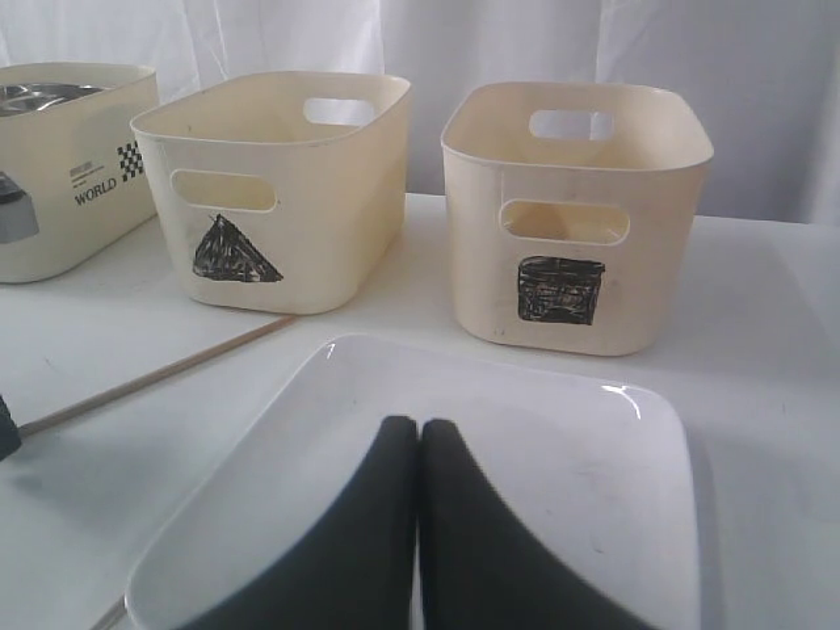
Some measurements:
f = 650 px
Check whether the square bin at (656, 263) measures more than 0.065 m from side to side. Yes.
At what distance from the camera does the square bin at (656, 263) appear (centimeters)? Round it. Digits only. 40
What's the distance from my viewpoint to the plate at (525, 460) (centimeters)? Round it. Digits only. 36
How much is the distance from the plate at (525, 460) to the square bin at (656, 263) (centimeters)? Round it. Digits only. 15
